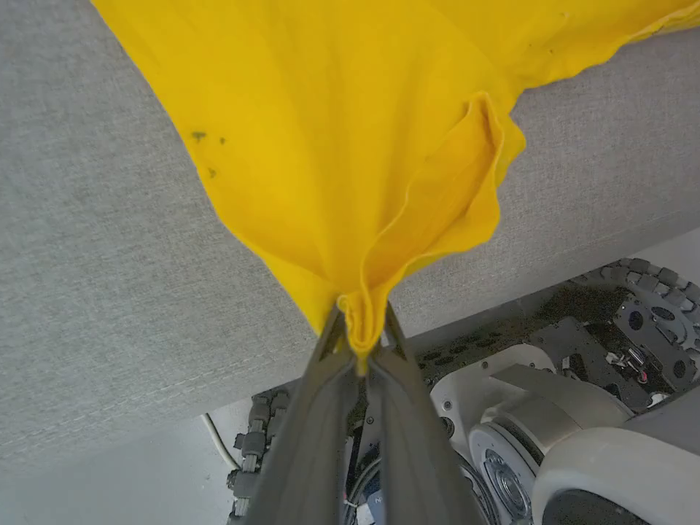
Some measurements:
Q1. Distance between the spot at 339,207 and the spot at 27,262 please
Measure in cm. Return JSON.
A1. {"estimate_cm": 12.1}

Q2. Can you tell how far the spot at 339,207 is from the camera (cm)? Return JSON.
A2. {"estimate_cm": 14.2}

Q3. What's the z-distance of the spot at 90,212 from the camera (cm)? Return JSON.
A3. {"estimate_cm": 14.4}

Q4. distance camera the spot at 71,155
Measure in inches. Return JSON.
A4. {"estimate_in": 5.6}

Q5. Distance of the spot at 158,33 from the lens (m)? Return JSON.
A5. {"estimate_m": 0.134}

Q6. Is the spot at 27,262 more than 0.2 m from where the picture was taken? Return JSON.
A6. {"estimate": false}

